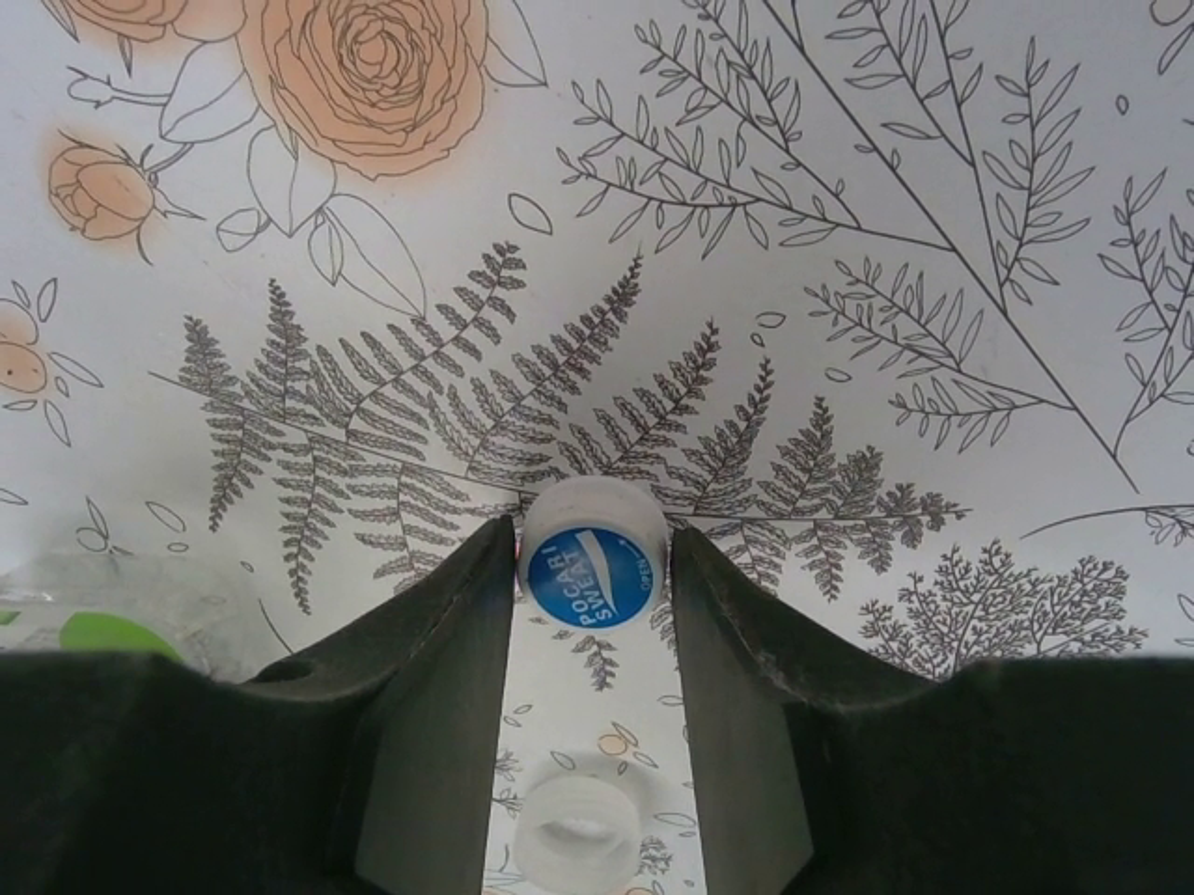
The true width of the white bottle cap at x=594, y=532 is 27mm.
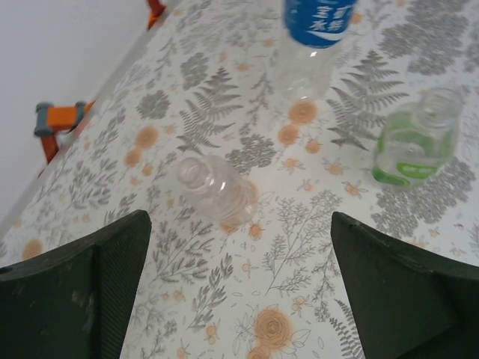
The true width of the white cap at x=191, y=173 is 28mm.
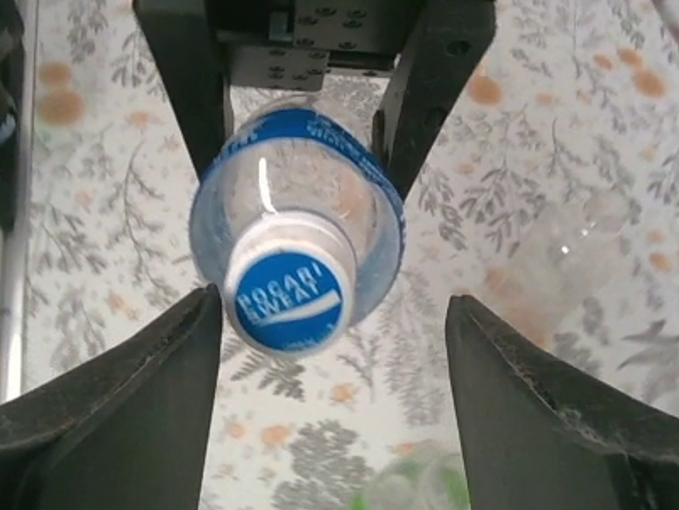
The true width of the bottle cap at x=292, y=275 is 28mm.
